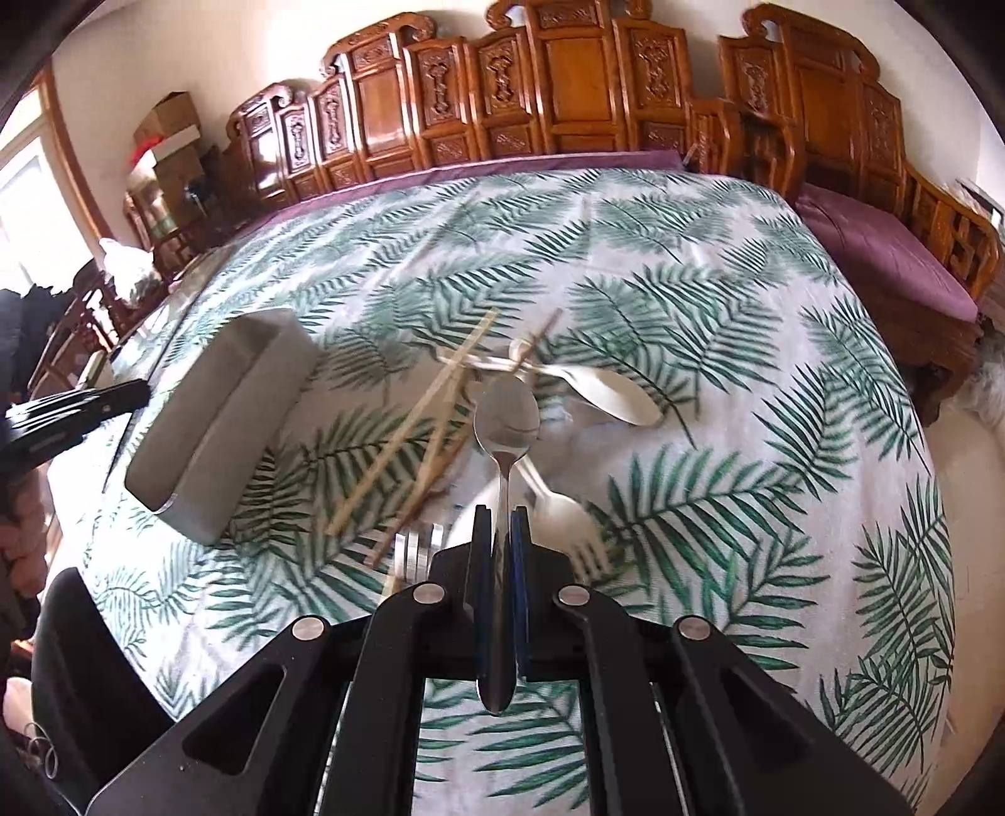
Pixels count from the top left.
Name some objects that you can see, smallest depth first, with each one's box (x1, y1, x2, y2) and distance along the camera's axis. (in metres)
- metal fork: [382, 522, 444, 600], 0.192 m
- gray utensil box: [125, 308, 319, 544], 0.198 m
- white plastic spoon: [464, 354, 663, 426], 0.214 m
- wooden chopstick: [364, 308, 563, 568], 0.215 m
- wooden chopstick: [325, 309, 499, 536], 0.231 m

